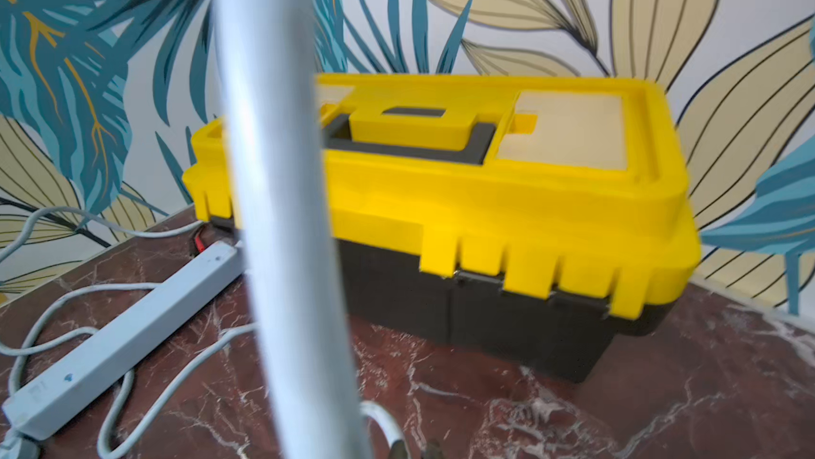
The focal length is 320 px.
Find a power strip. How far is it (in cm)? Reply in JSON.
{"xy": [63, 390], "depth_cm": 28.7}
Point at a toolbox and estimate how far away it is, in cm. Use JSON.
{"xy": [513, 229], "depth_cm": 17.5}
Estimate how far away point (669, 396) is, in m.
0.263
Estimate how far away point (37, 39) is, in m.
0.405
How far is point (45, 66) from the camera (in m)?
0.419
